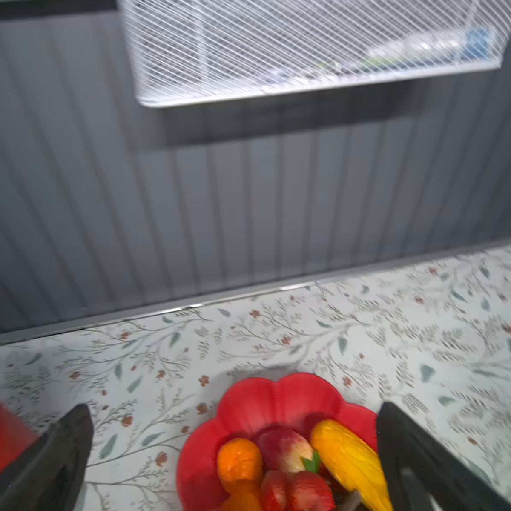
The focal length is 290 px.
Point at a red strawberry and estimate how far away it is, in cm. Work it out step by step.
Pixel: (311, 495)
Edge pixels: (289, 491), (330, 491)
Apparent span = 330 - 289 = 41 px
Physical span ≈ 3.4 cm
Distance = focal length × physical span / apparent span = 290 × 3.4 / 41 = 24.0 cm
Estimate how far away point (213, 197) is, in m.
0.485
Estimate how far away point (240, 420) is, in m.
0.366
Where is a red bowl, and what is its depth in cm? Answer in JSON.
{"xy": [294, 401], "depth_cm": 37.5}
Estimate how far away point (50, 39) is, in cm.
33.6
